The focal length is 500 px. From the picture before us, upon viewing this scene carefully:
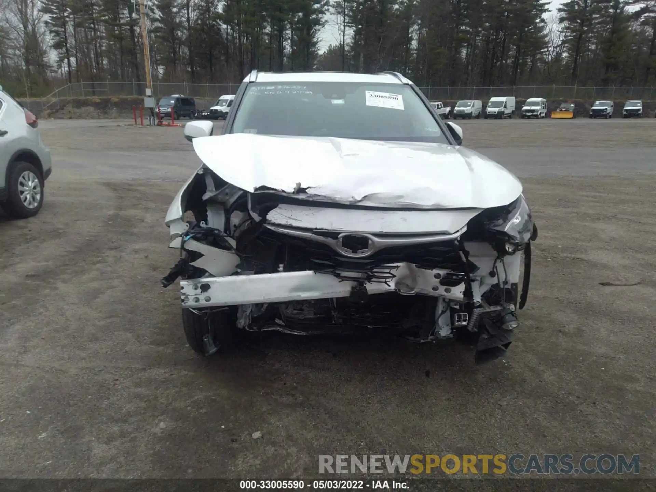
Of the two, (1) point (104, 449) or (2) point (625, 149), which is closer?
(1) point (104, 449)

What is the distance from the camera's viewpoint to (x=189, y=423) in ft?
8.59

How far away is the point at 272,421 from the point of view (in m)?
2.64

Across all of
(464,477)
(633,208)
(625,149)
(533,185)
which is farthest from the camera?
(625,149)

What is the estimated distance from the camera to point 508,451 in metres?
2.46

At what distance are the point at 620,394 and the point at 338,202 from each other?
6.59 feet

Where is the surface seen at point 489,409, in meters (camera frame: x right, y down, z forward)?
(0.90, 0.91, 2.79)

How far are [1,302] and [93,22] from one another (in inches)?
2357

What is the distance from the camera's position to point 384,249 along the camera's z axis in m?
2.61

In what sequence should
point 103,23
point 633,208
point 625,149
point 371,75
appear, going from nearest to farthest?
point 371,75 → point 633,208 → point 625,149 → point 103,23

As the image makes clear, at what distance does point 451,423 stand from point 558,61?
233 feet

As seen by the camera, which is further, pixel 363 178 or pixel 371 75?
pixel 371 75

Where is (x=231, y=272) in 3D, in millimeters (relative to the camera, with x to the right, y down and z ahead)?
(-538, 146, 2799)

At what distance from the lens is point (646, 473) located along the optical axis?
7.63ft

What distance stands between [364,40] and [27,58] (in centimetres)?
3497

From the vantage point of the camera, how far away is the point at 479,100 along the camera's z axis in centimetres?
4769

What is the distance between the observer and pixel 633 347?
3502 mm

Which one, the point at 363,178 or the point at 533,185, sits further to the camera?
the point at 533,185

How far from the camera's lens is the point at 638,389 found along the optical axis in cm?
298

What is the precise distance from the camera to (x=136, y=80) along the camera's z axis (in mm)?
55875

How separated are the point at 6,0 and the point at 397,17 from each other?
38.7m

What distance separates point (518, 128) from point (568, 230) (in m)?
23.9

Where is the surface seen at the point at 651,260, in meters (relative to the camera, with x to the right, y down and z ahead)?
(3.42, 0.15, 5.31)
